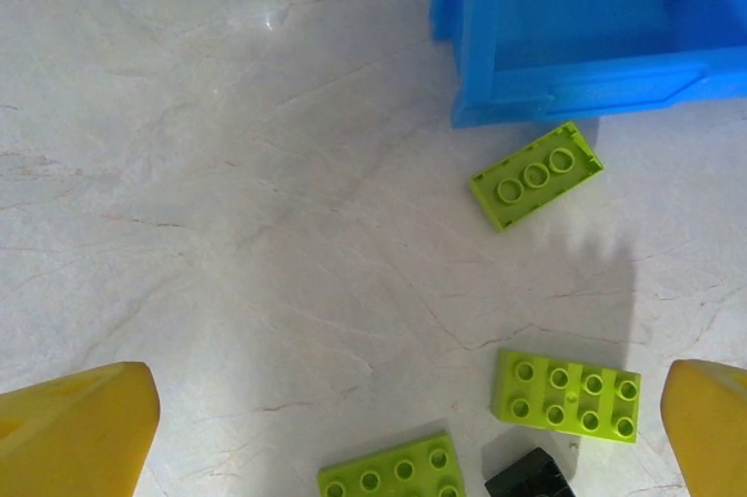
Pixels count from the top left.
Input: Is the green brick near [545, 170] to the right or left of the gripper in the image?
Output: right
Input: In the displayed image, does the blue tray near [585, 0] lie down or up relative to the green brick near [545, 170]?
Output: up
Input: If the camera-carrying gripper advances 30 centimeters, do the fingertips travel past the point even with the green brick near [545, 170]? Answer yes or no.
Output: yes
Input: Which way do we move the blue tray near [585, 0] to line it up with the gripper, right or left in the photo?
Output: left
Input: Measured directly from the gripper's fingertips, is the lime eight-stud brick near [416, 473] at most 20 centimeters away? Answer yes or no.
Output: yes
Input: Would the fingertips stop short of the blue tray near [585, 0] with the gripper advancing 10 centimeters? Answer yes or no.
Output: yes
